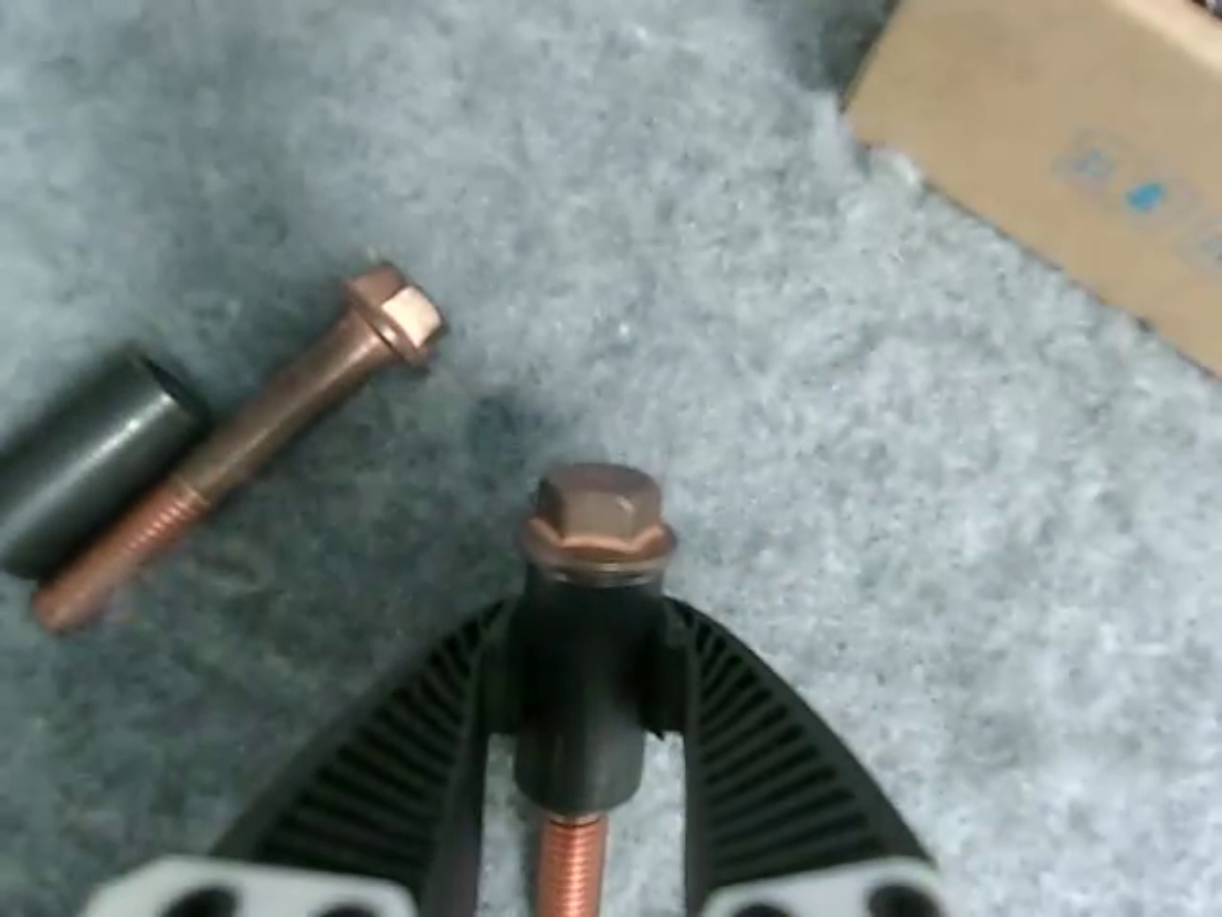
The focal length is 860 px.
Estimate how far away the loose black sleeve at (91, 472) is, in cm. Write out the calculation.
True size ≈ 1.7 cm
Edges: (41, 416), (123, 507)
Size in pixels = √((123 - 41)² + (507 - 416)²) = 122 px
Distance = focal length × true size / size in pixels = 860 × 1.7 / 122 = 12.0 cm
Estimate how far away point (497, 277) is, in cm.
14.2
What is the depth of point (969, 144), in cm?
13.6
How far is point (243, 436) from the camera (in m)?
0.125
